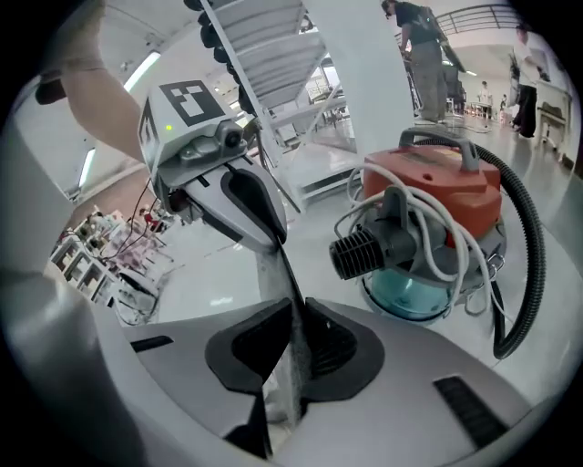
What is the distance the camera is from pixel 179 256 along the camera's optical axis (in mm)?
1204

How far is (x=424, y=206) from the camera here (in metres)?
0.102

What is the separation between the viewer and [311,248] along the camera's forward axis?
70.8 centimetres

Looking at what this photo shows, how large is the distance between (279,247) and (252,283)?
629mm

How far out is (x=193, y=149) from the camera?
101 mm

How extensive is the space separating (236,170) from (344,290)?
53.2 centimetres

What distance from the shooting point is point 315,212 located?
0.910m

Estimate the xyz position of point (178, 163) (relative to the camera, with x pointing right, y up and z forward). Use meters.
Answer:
(-0.110, 0.063, 0.096)

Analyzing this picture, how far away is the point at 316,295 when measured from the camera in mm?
524

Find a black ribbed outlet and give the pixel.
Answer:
(354,251)

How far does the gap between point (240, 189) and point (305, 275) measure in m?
0.530

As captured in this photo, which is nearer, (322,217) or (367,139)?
(367,139)

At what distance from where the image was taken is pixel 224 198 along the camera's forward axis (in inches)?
4.63

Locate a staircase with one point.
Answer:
[272,54]

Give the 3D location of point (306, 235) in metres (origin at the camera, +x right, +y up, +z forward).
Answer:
(0.057, -0.024, 0.786)

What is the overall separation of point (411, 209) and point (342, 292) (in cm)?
46.1

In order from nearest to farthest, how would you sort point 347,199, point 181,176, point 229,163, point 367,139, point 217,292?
point 181,176 < point 229,163 < point 367,139 < point 217,292 < point 347,199

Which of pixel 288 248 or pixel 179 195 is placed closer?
pixel 179 195

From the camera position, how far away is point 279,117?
2.151 feet
